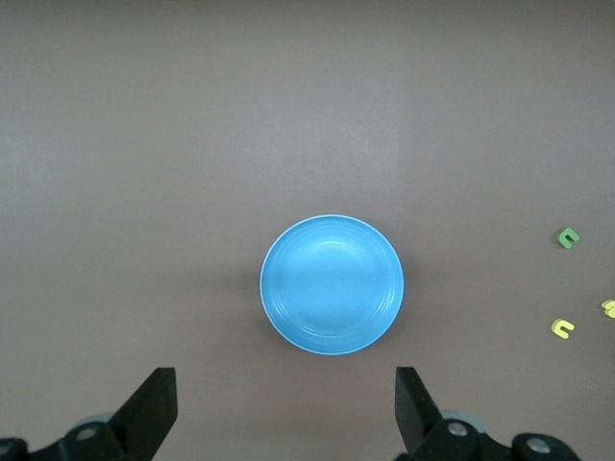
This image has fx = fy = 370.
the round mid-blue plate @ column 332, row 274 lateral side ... right
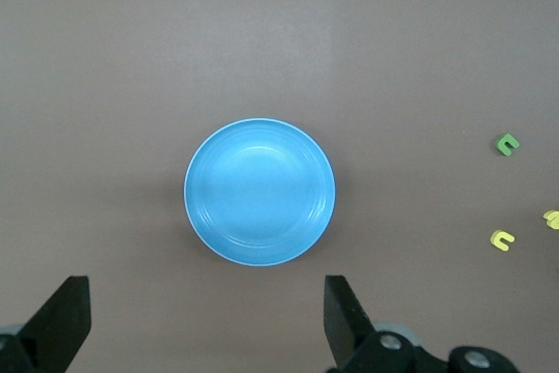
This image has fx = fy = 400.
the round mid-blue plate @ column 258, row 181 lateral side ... right
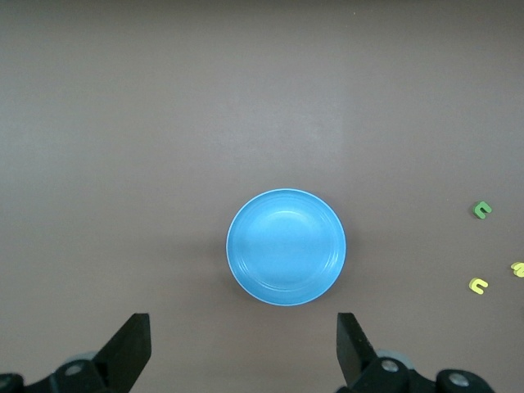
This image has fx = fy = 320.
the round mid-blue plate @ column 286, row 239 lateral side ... right
